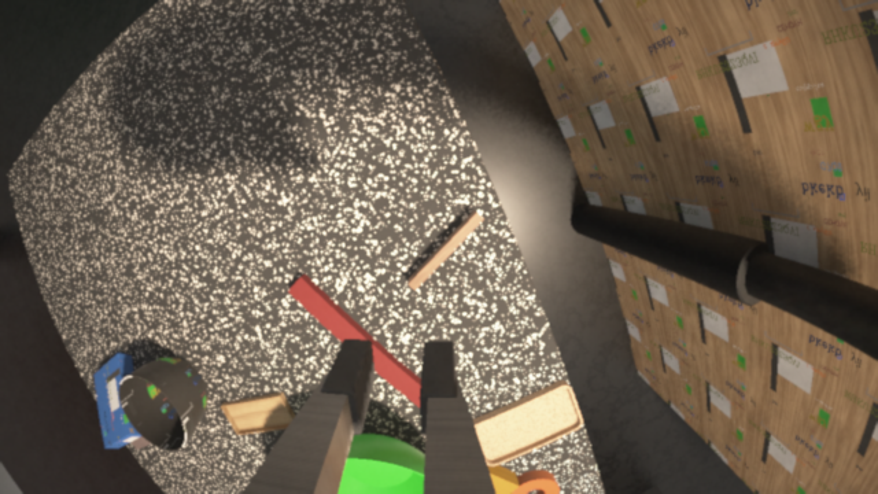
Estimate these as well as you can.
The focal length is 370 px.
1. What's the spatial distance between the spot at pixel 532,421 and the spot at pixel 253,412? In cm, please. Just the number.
34.9
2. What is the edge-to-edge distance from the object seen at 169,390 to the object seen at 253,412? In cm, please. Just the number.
1.9
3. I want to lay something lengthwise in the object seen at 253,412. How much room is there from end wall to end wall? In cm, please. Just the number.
9.3
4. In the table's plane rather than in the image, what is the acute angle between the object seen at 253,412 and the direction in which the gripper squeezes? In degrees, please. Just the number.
17
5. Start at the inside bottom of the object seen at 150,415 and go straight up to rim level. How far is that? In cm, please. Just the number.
7.5
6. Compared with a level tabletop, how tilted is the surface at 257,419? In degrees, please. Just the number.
0
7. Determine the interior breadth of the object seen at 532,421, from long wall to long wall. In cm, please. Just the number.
7.1
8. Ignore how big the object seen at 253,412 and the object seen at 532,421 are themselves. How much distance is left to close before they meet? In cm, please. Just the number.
20.6
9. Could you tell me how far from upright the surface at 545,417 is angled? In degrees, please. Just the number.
90
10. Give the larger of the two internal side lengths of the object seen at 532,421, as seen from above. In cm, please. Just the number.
12.6
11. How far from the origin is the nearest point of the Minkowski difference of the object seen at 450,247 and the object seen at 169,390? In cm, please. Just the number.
29.4
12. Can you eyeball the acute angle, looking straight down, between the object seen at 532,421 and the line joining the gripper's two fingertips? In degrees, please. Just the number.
25
